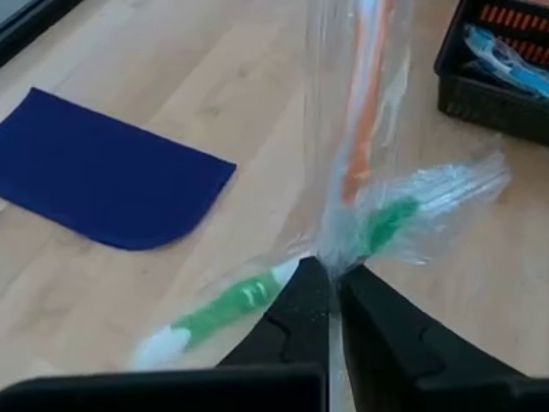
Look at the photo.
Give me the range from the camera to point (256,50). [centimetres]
42.4 centimetres

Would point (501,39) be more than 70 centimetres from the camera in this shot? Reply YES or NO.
NO

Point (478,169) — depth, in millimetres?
347 millimetres

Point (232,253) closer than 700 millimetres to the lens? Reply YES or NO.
YES

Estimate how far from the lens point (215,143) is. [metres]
0.365 metres

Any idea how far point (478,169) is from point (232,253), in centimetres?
19.6 centimetres

